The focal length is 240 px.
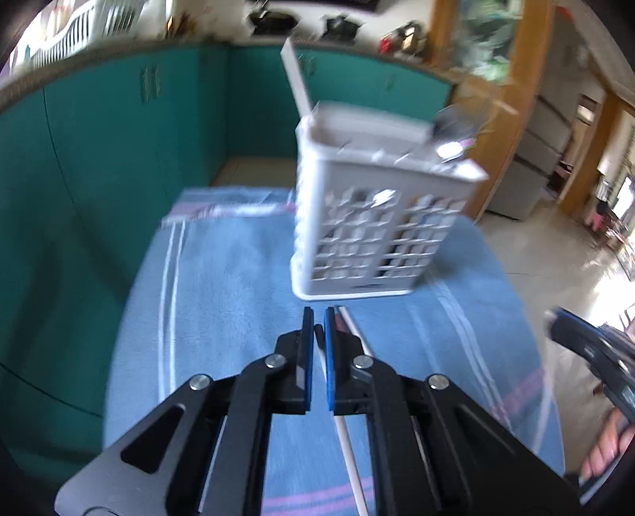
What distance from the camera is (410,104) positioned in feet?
3.682

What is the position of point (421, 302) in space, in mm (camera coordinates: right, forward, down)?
(119, 258, 57)

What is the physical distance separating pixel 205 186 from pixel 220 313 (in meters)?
1.042

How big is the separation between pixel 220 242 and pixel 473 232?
0.400 metres

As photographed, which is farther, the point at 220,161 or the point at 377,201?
the point at 220,161

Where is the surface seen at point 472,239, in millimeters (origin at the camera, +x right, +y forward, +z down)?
(258, 348, -21)

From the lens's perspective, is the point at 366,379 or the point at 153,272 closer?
the point at 366,379

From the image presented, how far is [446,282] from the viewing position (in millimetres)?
282

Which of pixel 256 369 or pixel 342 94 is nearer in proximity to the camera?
pixel 256 369

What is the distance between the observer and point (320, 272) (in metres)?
0.217

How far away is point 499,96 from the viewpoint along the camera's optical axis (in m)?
0.693

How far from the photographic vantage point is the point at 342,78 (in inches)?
40.91

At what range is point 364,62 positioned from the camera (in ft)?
3.162

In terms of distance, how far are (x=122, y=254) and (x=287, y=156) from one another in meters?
1.114

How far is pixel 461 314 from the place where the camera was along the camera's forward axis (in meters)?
0.250

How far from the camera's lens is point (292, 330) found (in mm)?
221

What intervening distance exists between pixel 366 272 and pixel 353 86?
48.78 inches
